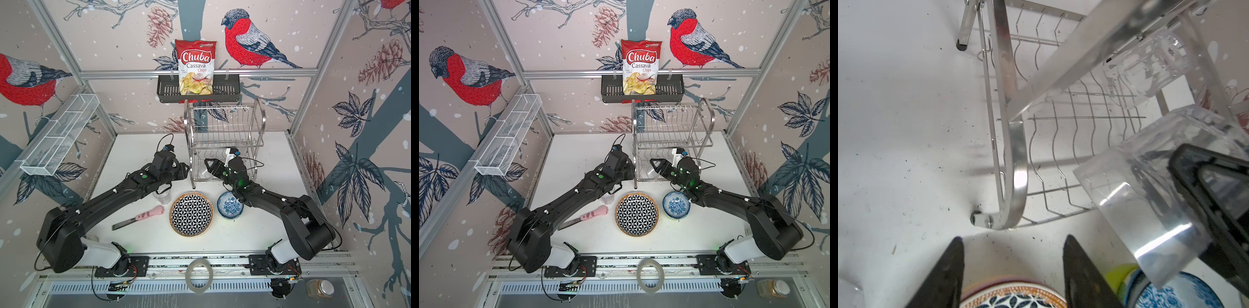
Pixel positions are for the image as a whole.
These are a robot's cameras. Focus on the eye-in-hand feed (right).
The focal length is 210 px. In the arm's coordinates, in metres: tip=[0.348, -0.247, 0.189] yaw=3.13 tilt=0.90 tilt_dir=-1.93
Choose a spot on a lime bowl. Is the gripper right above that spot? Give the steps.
Lime bowl: pixel (1117, 276)
Where the gripper would land: (948, 225)
Error right in the picture ≈ 0.196 m
Error up in the picture ≈ -0.057 m
Picture right, in the arm's axes = (cos(yaw), sin(yaw)) = (cos(3.13), sin(3.13)) = (-1.000, 0.012)
Picture up, in the arm's axes = (-sin(yaw), cos(yaw)) = (-0.012, -1.000)
Move = error right × picture right + error up × picture up = 0.196 × (-1.000, 0.012) + (-0.057) × (-0.012, -1.000) = (-0.195, 0.059) m
New position = tip + move = (0.348, -0.247) + (-0.195, 0.059) = (0.153, -0.188) m
Distance to move = √((-0.195)² + 0.059²) = 0.204 m
Lined up (within 0.02 m)? 0.204 ≥ 0.02, so no
